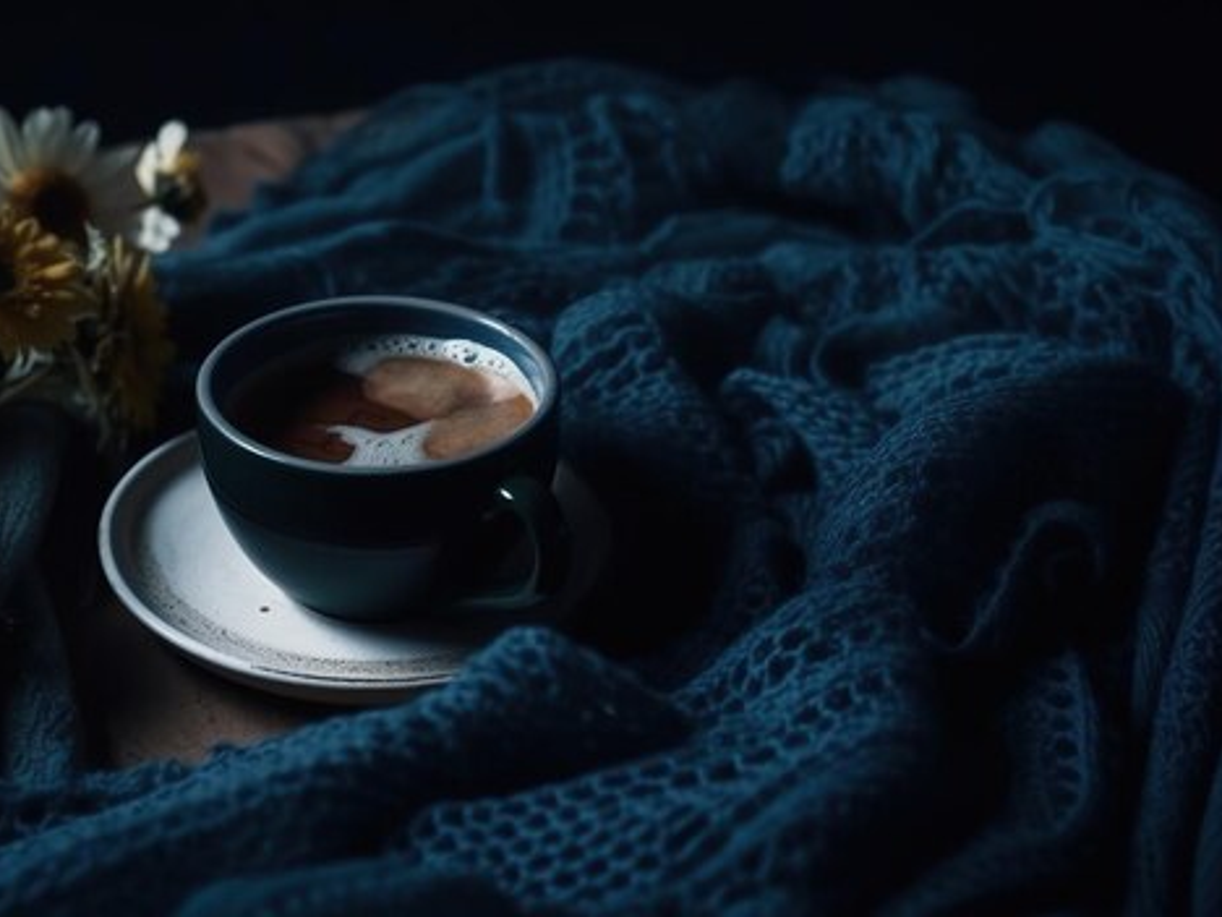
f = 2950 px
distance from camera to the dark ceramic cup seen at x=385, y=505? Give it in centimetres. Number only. 81.0
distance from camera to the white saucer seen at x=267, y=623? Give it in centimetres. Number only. 85.1
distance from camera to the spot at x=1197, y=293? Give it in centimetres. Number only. 96.5
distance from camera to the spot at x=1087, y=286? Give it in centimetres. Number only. 98.2
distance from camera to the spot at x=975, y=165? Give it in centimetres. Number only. 107.8
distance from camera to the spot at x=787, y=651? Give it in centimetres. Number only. 80.7
